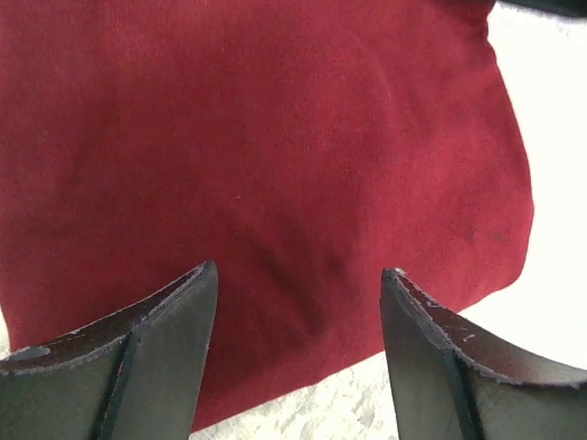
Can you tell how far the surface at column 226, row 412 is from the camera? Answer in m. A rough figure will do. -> 0.18 m.
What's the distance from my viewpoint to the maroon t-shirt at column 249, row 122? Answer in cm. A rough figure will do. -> 18 cm.
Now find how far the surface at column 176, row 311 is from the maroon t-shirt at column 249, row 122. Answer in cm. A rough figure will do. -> 10 cm.
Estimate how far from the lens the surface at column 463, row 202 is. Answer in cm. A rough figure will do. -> 23 cm.
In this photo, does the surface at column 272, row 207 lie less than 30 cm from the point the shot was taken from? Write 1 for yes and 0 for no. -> 1
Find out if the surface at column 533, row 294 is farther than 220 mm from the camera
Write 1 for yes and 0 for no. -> 1
